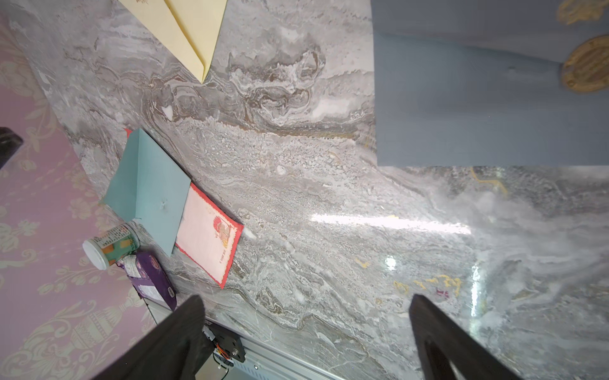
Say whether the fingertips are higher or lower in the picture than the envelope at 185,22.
lower
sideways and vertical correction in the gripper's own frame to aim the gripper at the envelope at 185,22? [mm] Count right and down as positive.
[-125, -130]
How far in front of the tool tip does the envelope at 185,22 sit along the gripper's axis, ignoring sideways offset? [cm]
20.0
